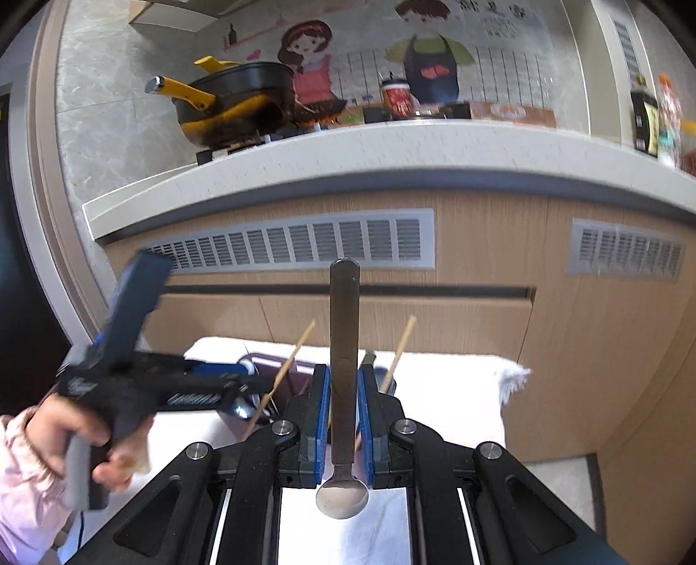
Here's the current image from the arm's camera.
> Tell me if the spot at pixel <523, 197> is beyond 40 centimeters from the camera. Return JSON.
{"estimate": false}
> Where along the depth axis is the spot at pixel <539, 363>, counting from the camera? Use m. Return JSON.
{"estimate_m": 0.384}
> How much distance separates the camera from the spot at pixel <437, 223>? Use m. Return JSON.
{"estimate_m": 0.335}
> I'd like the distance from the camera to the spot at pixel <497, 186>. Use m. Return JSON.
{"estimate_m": 0.291}
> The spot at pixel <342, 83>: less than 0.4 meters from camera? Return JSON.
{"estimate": false}
